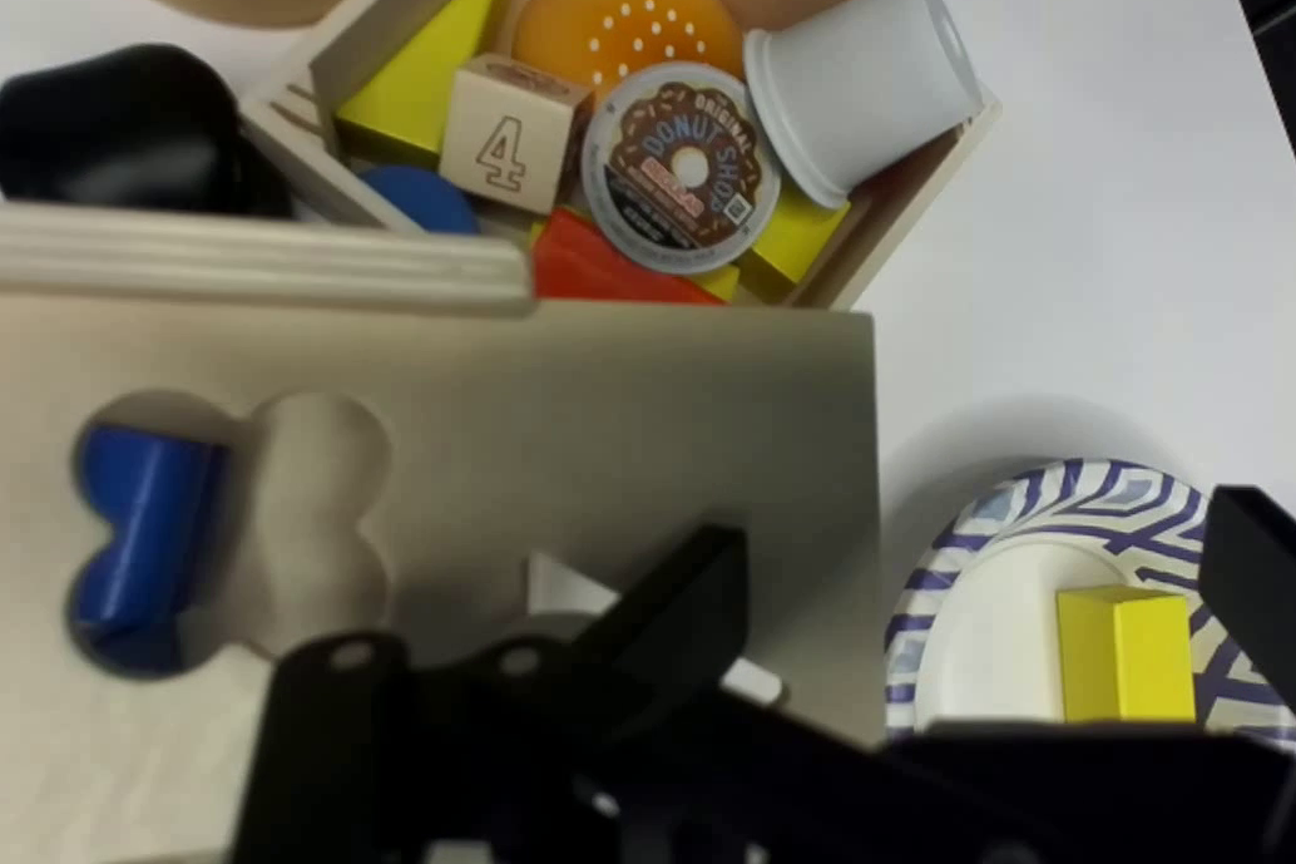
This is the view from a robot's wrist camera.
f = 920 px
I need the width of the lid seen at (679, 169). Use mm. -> 45 mm
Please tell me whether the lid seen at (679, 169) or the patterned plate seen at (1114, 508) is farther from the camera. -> the patterned plate
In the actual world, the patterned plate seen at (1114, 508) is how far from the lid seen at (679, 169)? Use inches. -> 6.9 in
